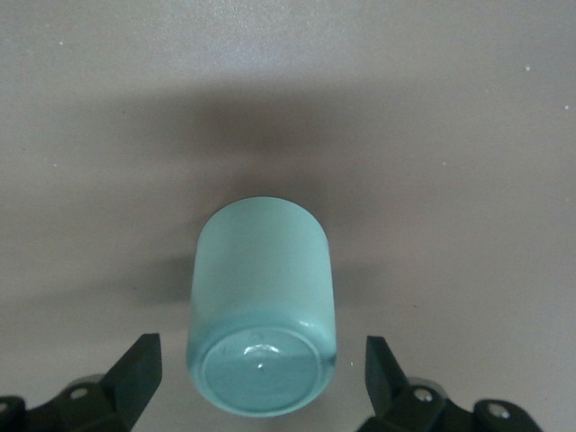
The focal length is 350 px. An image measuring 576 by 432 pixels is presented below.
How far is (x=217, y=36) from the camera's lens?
0.507ft

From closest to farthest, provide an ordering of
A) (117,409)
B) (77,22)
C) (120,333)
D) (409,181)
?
(117,409) → (77,22) → (409,181) → (120,333)

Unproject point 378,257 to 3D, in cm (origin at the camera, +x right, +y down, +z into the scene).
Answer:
(5.2, 2.4, 20.7)

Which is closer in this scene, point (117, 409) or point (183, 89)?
point (117, 409)

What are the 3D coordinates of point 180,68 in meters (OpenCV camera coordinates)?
(-0.050, -0.068, 0.159)

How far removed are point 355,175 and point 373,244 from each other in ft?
0.14

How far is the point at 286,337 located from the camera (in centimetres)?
11.9

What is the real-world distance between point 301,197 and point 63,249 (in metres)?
0.14

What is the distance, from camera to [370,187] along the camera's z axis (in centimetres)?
18.9

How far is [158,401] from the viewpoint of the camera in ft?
0.80

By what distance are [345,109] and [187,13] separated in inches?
3.25

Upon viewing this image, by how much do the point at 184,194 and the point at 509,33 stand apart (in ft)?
0.58

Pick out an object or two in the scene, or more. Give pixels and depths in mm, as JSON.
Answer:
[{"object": "cup", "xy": [260, 297], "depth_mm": 125}]

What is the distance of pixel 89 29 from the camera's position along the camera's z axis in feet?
0.49

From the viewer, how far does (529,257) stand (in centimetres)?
21.4

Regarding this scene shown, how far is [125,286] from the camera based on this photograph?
204mm

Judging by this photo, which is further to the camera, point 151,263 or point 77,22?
point 151,263

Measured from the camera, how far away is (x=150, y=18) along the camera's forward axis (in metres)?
0.15
